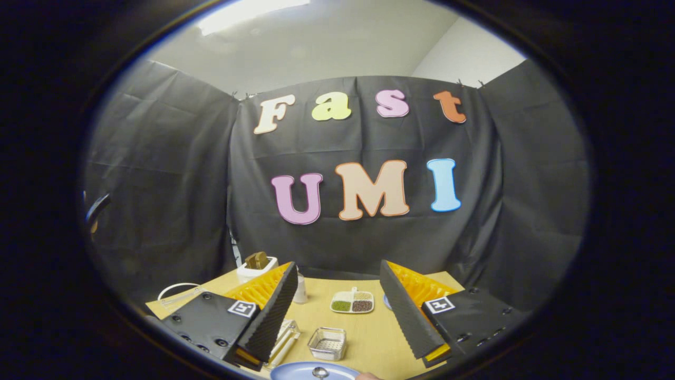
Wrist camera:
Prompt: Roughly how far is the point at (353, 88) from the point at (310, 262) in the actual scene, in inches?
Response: 45.9 inches

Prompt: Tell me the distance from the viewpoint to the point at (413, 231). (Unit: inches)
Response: 29.6 inches

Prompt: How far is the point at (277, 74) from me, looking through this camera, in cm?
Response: 108.5 centimetres

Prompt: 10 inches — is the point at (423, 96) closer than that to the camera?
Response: nope

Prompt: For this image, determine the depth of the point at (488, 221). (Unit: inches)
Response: 25.2 inches

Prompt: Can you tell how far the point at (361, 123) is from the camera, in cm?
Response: 82.4 centimetres

